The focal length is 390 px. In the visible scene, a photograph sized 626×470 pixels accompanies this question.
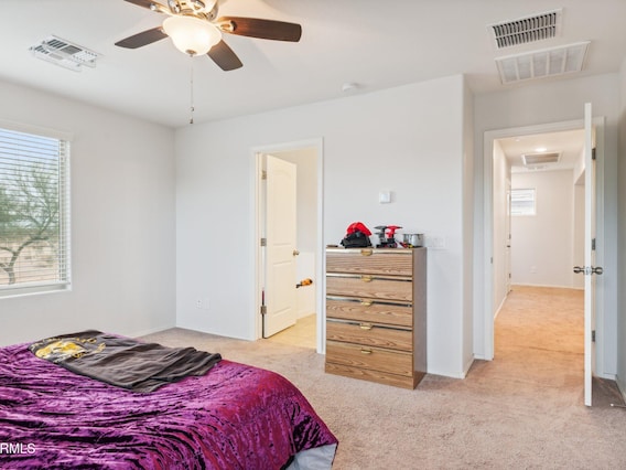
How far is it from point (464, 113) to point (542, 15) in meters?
0.97

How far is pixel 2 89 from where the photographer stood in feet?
10.7

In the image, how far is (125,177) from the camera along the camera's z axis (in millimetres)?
4234

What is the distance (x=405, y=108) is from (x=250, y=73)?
4.41ft

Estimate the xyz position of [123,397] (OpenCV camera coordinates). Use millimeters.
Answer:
(-747, 642, 1529)

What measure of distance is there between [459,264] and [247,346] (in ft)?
7.38

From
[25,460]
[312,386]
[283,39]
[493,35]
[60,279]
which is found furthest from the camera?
[60,279]

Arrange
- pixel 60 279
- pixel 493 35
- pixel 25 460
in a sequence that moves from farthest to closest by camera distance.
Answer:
1. pixel 60 279
2. pixel 493 35
3. pixel 25 460

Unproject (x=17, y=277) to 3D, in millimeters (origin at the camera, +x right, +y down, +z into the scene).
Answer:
(-2588, 371, 3372)

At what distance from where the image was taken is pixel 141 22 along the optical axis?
2.35 m

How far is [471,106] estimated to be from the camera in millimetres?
3534

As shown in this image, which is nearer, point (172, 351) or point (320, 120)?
point (172, 351)

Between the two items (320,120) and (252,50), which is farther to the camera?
(320,120)

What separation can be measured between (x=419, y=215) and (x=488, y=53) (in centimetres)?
130

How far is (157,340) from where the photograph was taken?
4227mm

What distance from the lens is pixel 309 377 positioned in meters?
3.18

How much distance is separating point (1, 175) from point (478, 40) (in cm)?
386

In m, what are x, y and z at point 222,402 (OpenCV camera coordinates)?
(-0.35, 0.64, 1.49)

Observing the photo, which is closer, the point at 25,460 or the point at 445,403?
the point at 25,460

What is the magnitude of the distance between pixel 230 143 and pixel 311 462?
11.3ft

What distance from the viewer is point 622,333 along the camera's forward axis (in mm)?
3010

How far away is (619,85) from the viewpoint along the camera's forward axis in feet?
9.99

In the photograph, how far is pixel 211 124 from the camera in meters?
4.55
